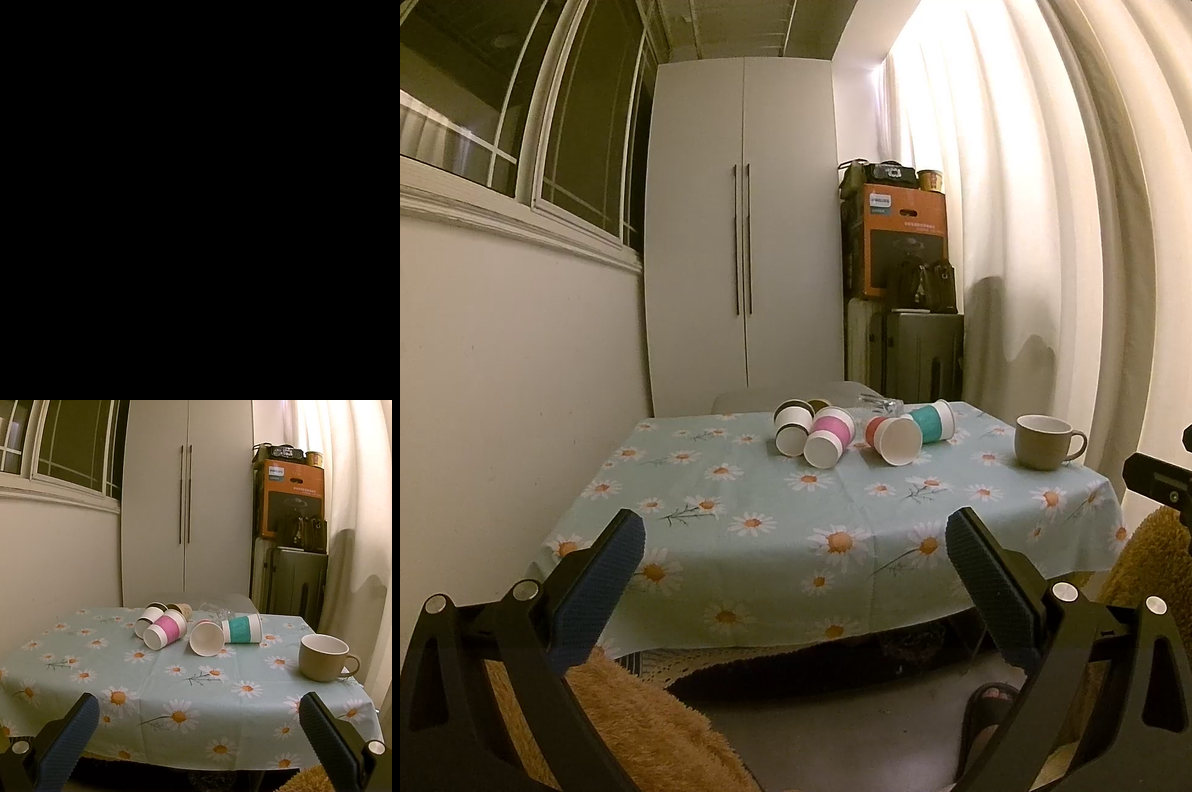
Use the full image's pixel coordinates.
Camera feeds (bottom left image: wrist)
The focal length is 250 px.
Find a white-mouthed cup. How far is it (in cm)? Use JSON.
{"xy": [206, 637], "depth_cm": 53.2}
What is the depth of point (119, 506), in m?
1.76
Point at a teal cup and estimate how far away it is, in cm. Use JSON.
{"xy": [241, 629], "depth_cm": 57.5}
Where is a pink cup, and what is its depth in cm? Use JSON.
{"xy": [166, 631], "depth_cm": 55.6}
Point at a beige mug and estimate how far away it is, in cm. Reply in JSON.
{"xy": [324, 657], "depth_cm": 40.3}
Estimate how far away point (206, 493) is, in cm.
166.0
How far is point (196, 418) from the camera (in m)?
1.44
